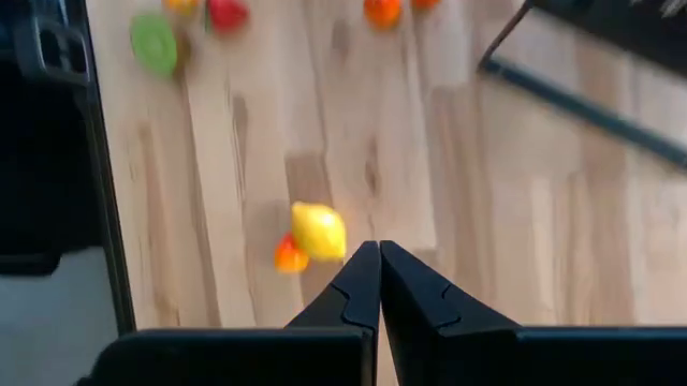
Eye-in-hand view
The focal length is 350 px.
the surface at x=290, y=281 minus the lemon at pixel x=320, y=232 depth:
4.4 cm.
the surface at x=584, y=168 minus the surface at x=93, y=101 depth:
-5.3 cm.
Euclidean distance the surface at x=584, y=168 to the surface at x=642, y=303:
12.8 cm.
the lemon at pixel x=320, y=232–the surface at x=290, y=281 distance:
7.7 cm.
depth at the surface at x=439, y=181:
31.4 cm.
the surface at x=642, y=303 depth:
30.0 cm.
